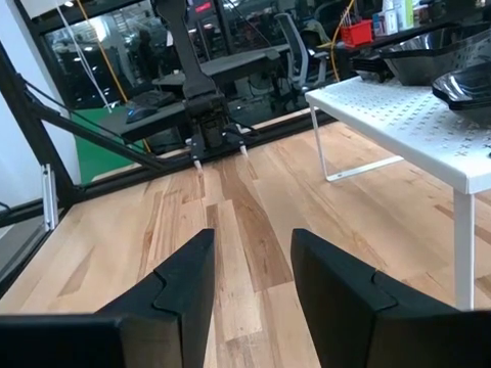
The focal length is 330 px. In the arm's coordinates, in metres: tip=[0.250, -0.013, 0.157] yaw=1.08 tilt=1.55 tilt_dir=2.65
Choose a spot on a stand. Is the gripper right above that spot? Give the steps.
Stand: at (425, 113)
Where the gripper would land: below the picture
Offset right in the picture ≈ 0.145 m
Offset up in the picture ≈ 0.170 m
Picture right, in the arm's axes = (cos(yaw), sin(yaw)) = (cos(1.08), sin(1.08)) = (0.471, 0.882)
Picture up, in the arm's axes = (-sin(yaw), cos(yaw)) = (-0.882, 0.471)
Move = offset right · picture right + offset up · picture up = 0.145 · (0.471, 0.882) + 0.170 · (-0.882, 0.471) = (-0.082, 0.208) m
New position = tip + move = (0.250, -0.013) + (-0.082, 0.208) = (0.168, 0.195) m
Length of the move = √((-0.082)² + 0.208²) = 0.224 m
Lined up (within 0.02 m)? 0.224 ≥ 0.02, so no
